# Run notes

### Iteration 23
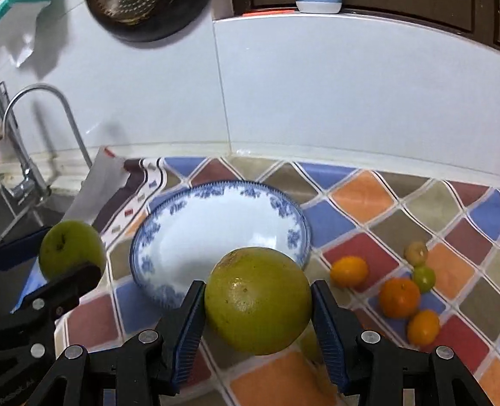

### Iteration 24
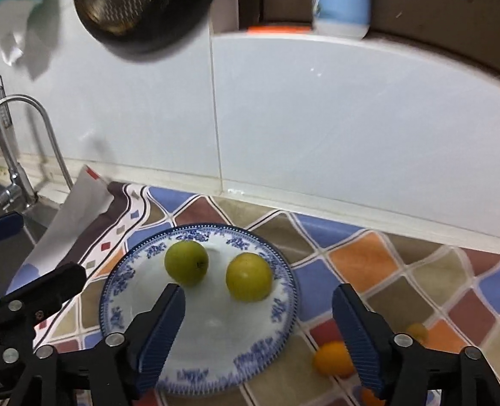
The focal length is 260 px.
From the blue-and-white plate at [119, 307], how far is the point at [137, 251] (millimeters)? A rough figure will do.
My estimate is 82 mm.
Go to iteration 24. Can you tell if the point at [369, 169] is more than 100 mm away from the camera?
yes
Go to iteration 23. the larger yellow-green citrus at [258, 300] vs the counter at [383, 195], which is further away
The counter is more distant.
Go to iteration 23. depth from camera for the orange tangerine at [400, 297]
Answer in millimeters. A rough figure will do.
The camera is 200 mm from the orange tangerine at [400, 297].
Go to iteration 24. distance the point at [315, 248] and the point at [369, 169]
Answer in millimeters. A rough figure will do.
Roughly 116 mm.
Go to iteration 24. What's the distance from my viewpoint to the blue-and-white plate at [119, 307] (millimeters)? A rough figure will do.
It's roughly 251 mm from the lens.
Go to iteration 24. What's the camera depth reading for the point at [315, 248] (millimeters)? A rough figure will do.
312 mm, roughly.
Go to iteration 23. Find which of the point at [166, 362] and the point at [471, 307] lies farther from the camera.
It's the point at [471, 307].
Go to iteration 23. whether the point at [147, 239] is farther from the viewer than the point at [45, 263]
yes
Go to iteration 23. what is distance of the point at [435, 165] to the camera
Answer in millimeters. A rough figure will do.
Looks like 312 mm.
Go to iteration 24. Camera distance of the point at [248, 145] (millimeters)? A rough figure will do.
I'd estimate 311 mm.
